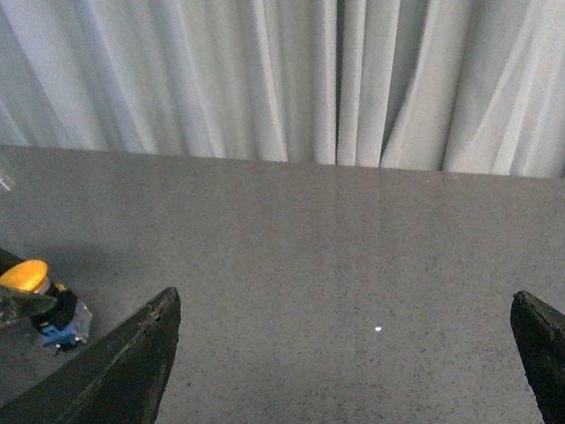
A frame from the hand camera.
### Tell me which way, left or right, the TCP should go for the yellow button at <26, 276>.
left

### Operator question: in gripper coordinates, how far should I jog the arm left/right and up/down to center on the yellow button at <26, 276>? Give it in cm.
left by 23.8; down by 13.4

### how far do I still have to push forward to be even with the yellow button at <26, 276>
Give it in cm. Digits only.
17.1

